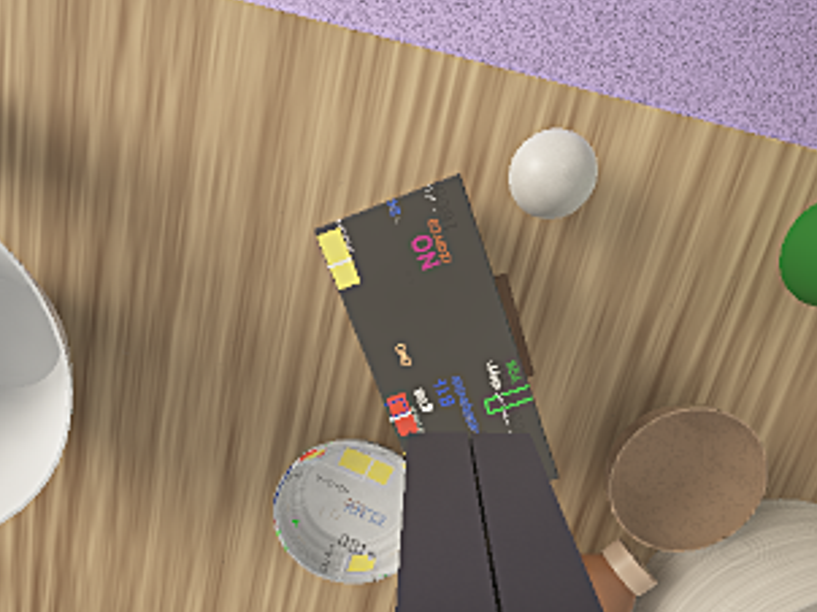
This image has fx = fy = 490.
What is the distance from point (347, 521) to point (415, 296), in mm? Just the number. 185
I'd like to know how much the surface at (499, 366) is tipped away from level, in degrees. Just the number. 0
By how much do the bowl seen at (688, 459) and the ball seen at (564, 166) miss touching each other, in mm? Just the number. 119
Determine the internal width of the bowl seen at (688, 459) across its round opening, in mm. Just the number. 86
